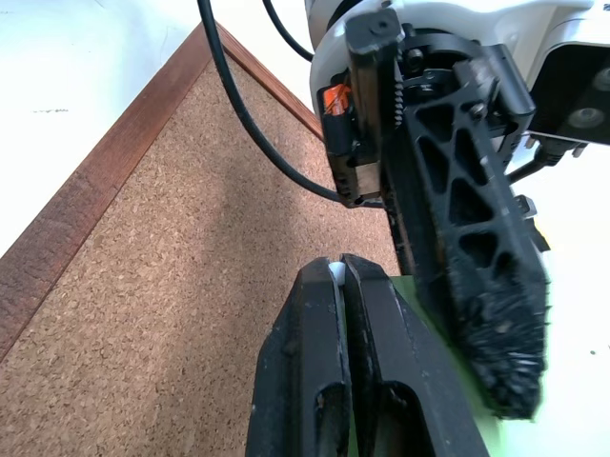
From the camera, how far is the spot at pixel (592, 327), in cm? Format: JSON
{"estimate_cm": 8.6}
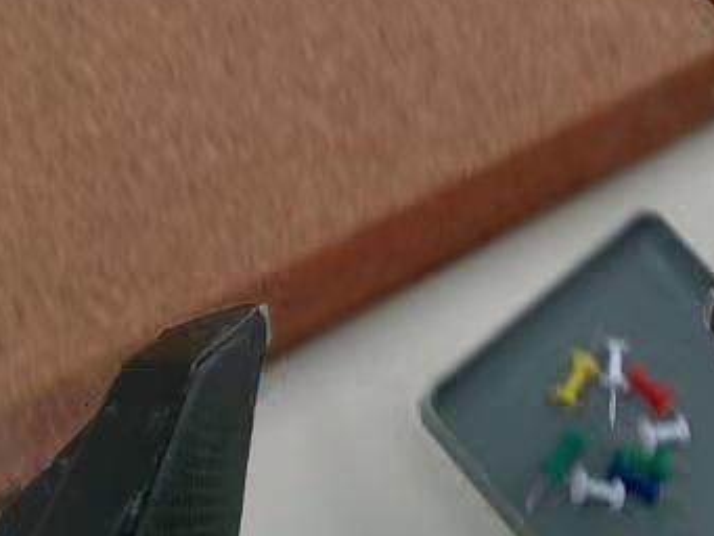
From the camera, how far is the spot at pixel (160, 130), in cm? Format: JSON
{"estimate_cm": 21.8}
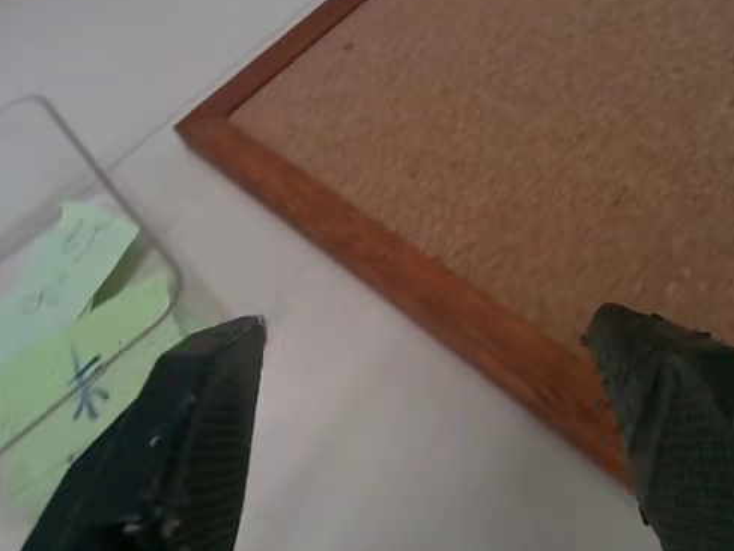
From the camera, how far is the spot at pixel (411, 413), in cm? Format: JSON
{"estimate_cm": 18.7}
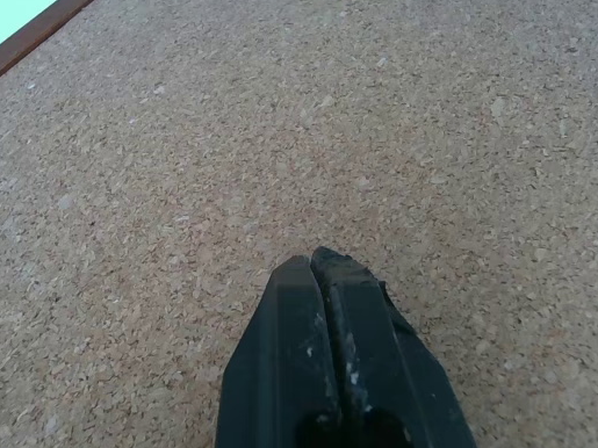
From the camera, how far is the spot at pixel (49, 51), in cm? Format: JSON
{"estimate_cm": 18.9}
